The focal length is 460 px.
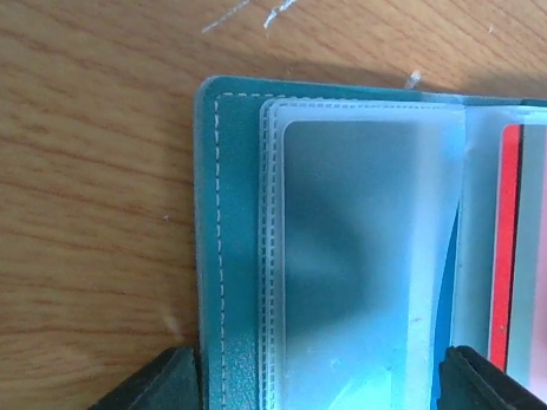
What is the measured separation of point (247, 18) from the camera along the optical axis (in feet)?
0.311

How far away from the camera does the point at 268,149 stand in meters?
0.088

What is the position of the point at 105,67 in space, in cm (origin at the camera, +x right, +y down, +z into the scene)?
(-3.0, -2.4, 8.4)

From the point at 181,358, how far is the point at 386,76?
0.080 meters

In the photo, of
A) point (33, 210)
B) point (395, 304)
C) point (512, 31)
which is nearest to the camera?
point (33, 210)

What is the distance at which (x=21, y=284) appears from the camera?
8.3 cm

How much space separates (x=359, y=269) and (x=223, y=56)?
0.176 feet

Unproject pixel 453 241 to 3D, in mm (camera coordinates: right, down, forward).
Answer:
(46, 9, 114)

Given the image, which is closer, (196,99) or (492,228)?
(196,99)

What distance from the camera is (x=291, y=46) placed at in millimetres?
100

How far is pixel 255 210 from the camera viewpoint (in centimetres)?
9.0

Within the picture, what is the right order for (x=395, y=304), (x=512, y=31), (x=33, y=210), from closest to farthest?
(x=33, y=210), (x=395, y=304), (x=512, y=31)

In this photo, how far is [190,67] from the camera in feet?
0.298

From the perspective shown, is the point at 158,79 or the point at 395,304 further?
the point at 395,304

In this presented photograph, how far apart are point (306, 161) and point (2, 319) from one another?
61mm

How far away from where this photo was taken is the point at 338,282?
10.0 centimetres

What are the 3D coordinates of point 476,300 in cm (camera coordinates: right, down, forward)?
(5.4, 2.5, 11.9)

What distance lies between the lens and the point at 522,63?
13.6cm

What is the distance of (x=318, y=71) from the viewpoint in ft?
0.341

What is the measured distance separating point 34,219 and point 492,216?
0.103m

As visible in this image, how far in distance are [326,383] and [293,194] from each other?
0.045 m

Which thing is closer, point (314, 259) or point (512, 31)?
point (314, 259)

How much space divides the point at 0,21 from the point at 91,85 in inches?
0.62
